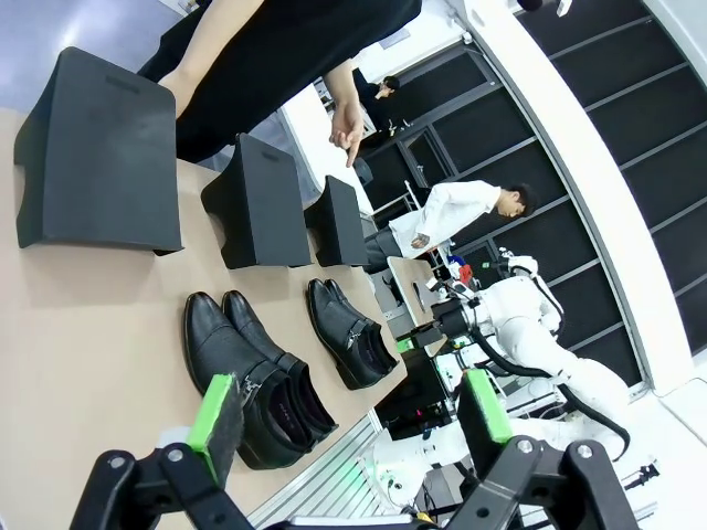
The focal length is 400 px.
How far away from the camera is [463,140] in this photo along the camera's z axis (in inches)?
190.34

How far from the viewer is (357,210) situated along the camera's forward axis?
3.895 ft

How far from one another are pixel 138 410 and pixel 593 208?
15.508ft

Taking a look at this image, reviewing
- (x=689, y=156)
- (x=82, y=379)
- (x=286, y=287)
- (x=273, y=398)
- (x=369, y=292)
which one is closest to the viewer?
(x=82, y=379)

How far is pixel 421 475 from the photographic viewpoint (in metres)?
1.03

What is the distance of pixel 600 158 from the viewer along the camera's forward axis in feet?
12.78

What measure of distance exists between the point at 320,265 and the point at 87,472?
2.628 ft

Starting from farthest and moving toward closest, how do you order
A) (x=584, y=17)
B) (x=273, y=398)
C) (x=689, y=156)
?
(x=584, y=17), (x=689, y=156), (x=273, y=398)

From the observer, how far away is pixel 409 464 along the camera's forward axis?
1026mm

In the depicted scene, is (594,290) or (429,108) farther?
(429,108)

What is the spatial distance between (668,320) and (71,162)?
5097 mm

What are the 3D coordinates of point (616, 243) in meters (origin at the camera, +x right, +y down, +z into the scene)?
(2.983, -0.312, 3.841)

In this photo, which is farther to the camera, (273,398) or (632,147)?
(632,147)

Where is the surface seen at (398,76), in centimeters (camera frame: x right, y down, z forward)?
(61.8, -265.5, 501.4)

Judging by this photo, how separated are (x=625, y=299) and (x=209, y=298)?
466.8 cm

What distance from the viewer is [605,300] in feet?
13.53

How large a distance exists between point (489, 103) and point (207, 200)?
4875mm

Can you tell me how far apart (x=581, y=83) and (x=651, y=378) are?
3.61m

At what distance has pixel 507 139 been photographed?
4594mm

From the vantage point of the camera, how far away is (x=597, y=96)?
383.8 cm

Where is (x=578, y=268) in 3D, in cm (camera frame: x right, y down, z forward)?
(269.5, -2.7, 427.7)

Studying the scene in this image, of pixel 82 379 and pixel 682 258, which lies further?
pixel 682 258

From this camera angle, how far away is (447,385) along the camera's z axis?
2.13m
